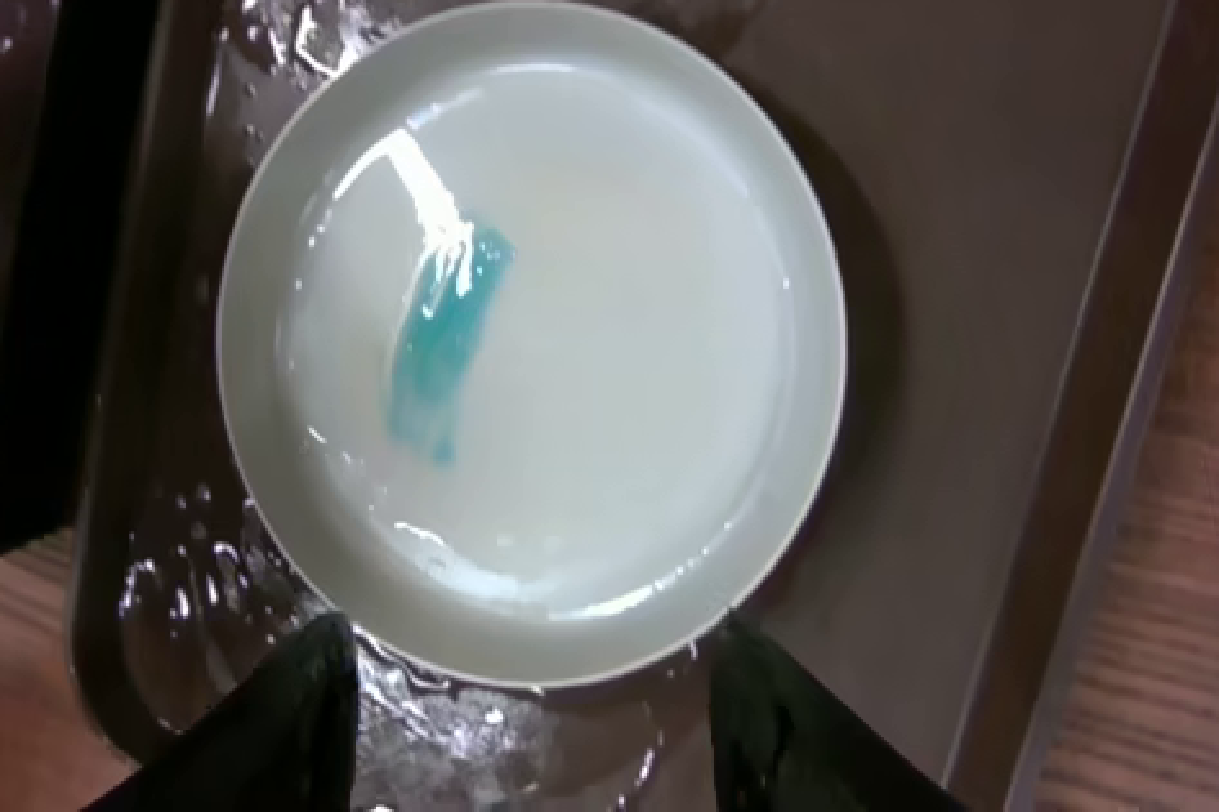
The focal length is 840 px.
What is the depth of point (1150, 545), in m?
0.19
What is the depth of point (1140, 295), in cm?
19.0
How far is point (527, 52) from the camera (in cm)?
23.9
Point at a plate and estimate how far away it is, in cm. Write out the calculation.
Position in the image: (532, 320)
Opposite edges: (530, 1), (530, 684)
Apparent size = 684 - 1 = 683 px
Actual size ≈ 18.7 cm
Depth = focal length · actual size / apparent size = 840 · 18.7 / 683 = 23.0 cm
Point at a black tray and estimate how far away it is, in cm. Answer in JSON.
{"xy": [985, 39], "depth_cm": 20.1}
